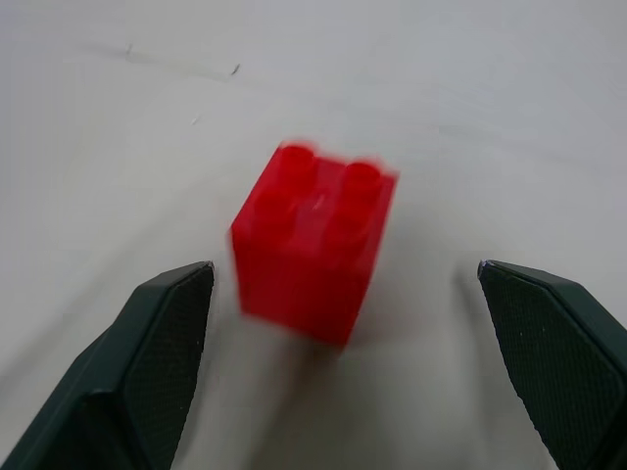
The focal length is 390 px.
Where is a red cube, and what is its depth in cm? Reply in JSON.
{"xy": [308, 225], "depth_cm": 8.5}
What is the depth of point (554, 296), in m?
0.07
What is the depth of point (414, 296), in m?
0.11
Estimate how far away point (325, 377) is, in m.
0.10
